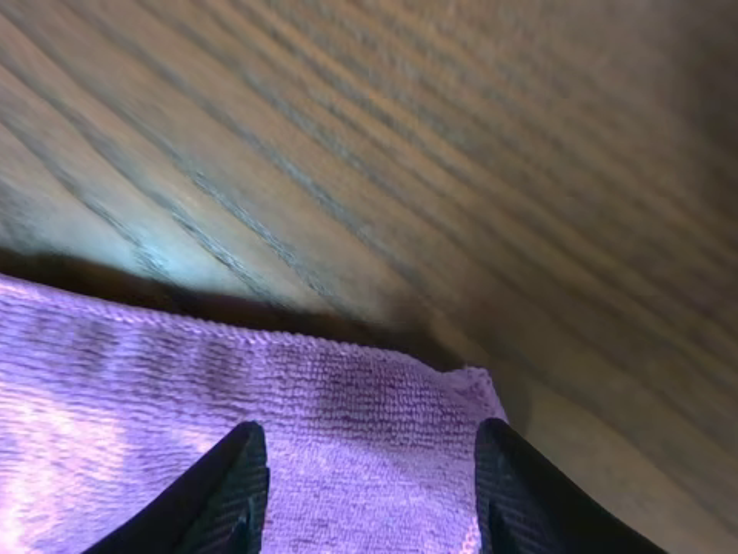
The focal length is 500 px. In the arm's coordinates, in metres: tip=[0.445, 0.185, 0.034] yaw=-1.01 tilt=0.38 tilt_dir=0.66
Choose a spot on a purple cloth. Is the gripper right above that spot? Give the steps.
Purple cloth: pixel (59, 394)
Going straight down, the gripper lands at: (368, 414)
Offset right in the picture ~ -0.074 m
Offset up in the picture ~ 0.004 m
Picture right, in the arm's axes = (cos(yaw), sin(yaw)) = (cos(-1.01), sin(-1.01)) = (0.532, -0.847)
Picture up, in the arm's axes = (-sin(yaw), cos(yaw)) = (0.847, 0.532)
Move = offset right * picture right + offset up * picture up = -0.074 * (0.532, -0.847) + 0.004 * (0.847, 0.532) = (-0.036, 0.065) m
New position = tip + move = (0.445, 0.185) + (-0.036, 0.065) = (0.409, 0.250) m
Length of the move = sqrt((-0.036)**2 + 0.065**2) = 0.074 m
Lined up (within 0.02 m)? 0.074 >= 0.02, so no
